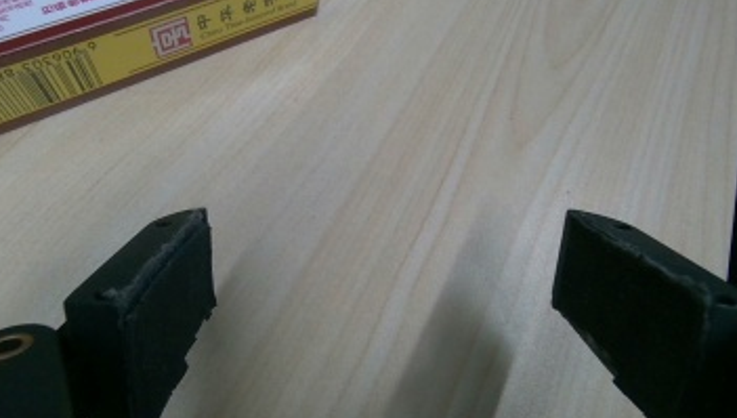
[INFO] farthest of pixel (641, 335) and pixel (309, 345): Pixel (309, 345).
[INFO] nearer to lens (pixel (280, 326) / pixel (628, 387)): Pixel (628, 387).
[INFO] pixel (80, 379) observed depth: 59 mm.
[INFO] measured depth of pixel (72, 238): 105 mm.
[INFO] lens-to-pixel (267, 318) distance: 107 mm.
